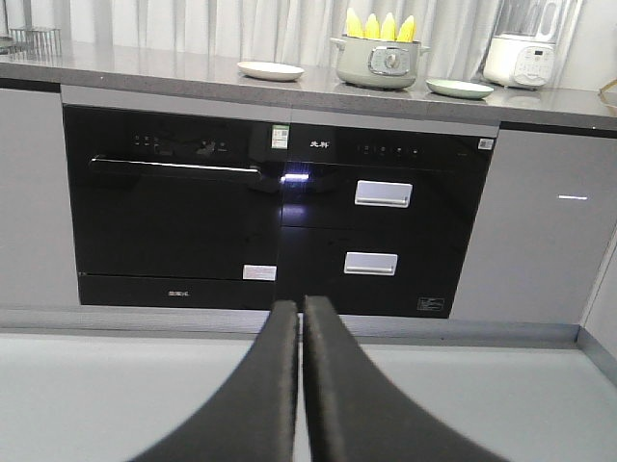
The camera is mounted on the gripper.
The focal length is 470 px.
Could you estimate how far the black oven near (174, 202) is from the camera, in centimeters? ~134.8 cm.
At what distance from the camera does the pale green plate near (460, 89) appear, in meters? ~1.349 m.
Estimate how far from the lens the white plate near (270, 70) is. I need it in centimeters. ~144.0 cm.
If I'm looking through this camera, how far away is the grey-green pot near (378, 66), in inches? ~52.2 in.
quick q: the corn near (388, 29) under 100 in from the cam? Yes.
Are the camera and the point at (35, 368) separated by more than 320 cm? No.
